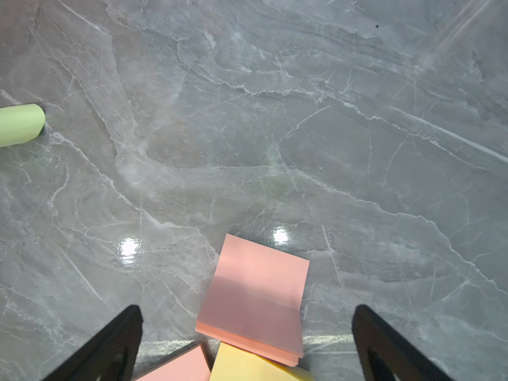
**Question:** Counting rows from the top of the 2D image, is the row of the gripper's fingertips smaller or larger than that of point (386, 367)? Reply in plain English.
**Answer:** The row number is smaller for the gripper's fingertips.

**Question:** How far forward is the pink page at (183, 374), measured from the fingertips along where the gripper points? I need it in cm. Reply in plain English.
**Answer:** Estimated 3 cm.

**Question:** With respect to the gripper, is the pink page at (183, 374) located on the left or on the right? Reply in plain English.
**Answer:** Left, I think.

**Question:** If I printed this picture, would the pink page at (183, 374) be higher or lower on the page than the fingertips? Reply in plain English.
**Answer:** In the picture, the pink page at (183, 374) appears lower than the fingertips.

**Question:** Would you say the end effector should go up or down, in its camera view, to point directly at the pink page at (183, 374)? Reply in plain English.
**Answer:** It's down.

